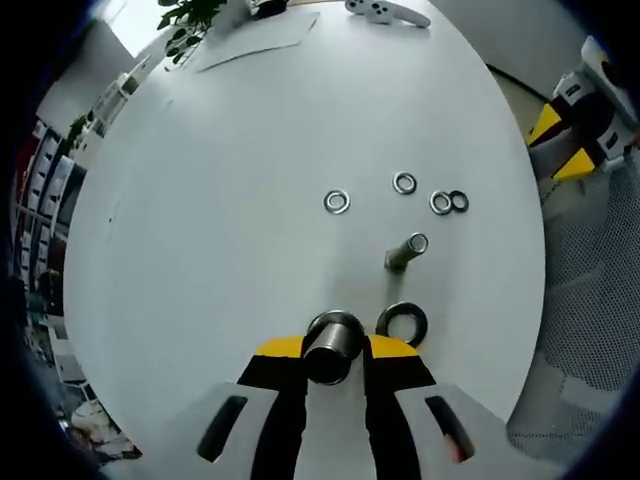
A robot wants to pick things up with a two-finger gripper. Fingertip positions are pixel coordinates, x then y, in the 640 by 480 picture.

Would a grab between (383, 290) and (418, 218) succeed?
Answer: Yes

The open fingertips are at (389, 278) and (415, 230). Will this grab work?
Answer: Yes

